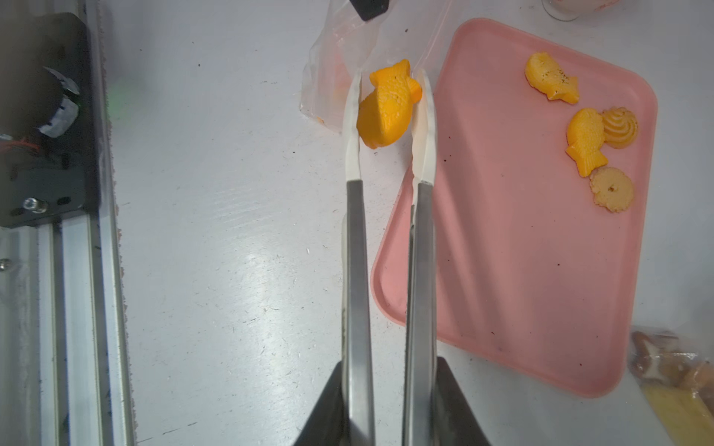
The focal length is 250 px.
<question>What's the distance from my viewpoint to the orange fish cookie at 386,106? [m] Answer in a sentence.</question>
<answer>The orange fish cookie at 386,106 appears at a camera distance of 0.149 m.</answer>
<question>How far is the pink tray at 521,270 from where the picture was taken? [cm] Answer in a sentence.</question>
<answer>Relative to the camera, the pink tray at 521,270 sits at a depth of 22.6 cm.</answer>
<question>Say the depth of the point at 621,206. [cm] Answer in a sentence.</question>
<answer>Relative to the camera, the point at 621,206 sits at a depth of 24.1 cm.</answer>
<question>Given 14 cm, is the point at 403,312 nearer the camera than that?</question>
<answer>no</answer>
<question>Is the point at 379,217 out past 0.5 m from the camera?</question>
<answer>no</answer>
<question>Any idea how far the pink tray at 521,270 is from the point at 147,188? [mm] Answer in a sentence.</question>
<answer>Measured point to point, the pink tray at 521,270 and the point at 147,188 are 353 mm apart.</answer>
